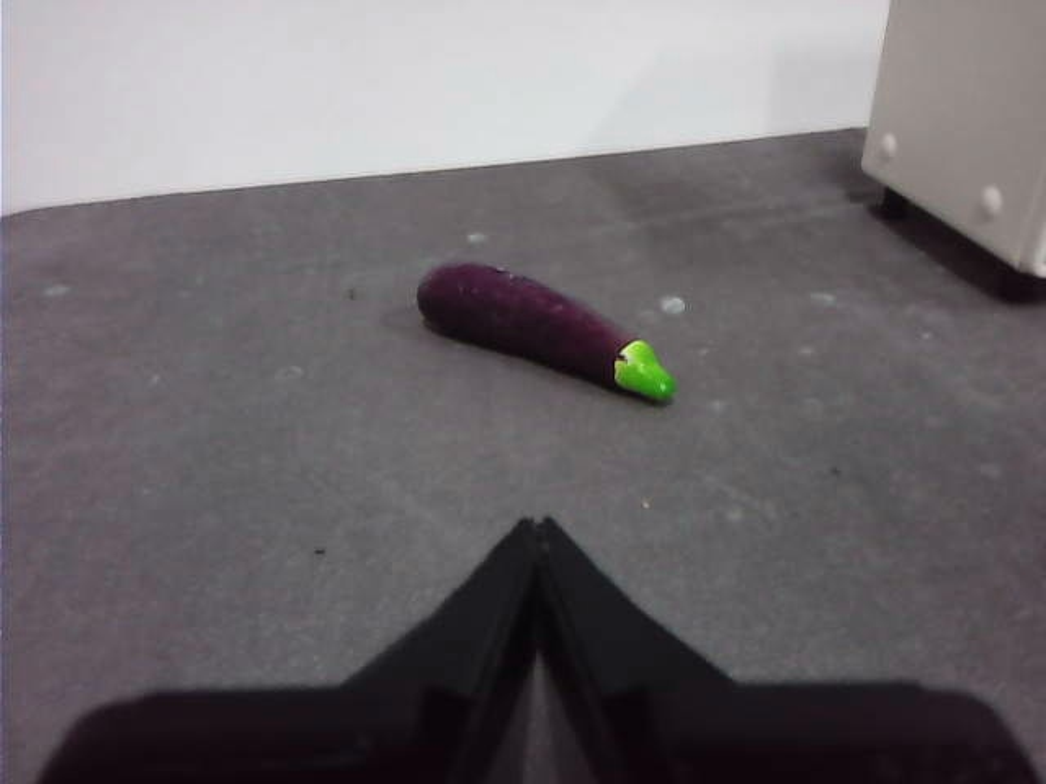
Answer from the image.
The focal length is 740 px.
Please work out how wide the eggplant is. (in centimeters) 3.7 centimeters.
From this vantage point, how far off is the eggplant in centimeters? 40.4 centimeters.
